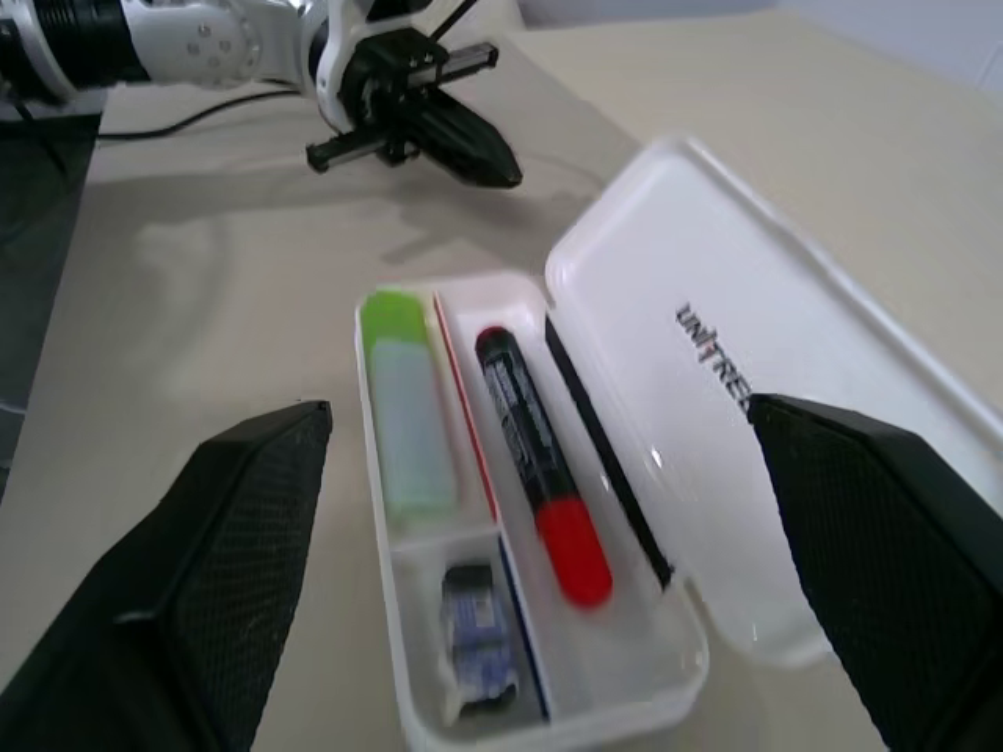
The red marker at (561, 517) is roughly 1.8 cm across.
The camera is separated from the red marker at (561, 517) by 21.7 cm.
